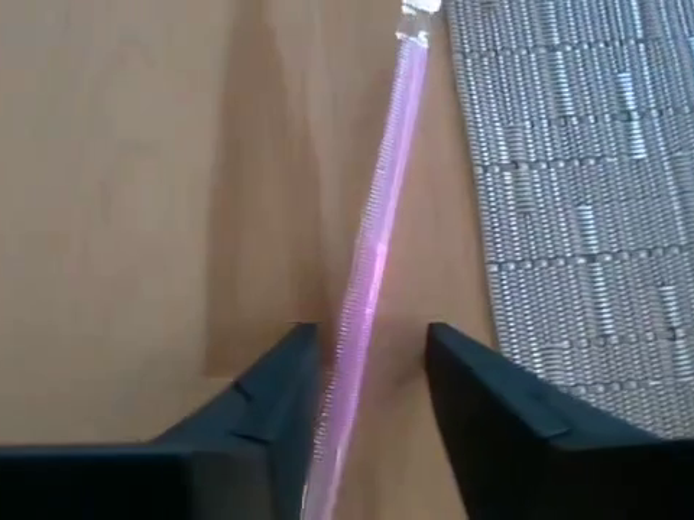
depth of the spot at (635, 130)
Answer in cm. I'd estimate 11.9 centimeters.
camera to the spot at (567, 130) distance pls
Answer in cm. Looks like 11.8 centimeters.
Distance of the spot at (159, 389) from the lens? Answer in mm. Its depth is about 108 millimeters.
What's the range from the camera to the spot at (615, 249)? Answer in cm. That's 11.5 centimeters.
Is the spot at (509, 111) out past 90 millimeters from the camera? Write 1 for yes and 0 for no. 1
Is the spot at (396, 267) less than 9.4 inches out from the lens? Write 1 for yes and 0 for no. 1
